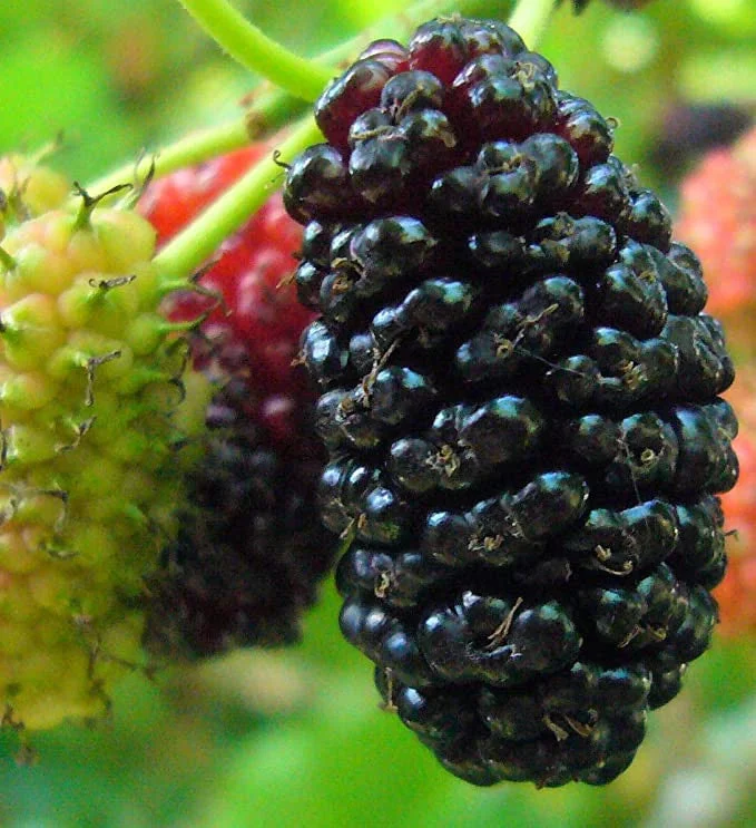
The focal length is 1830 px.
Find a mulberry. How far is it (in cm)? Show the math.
Pixel: (507, 409)
Edge pixels: (440, 25), (573, 777)
Size in pixels = √((573 − 440)² + (777 − 25)²) = 764 px
True size ≈ 2.4 cm
Distance = focal length × true size ÷ size in pixels = 1830 × 2.4 ÷ 764 = 5.7 cm
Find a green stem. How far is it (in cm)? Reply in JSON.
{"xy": [231, 208], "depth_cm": 6.7}
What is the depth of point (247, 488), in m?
0.068
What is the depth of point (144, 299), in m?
0.064
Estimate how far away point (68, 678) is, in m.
0.066
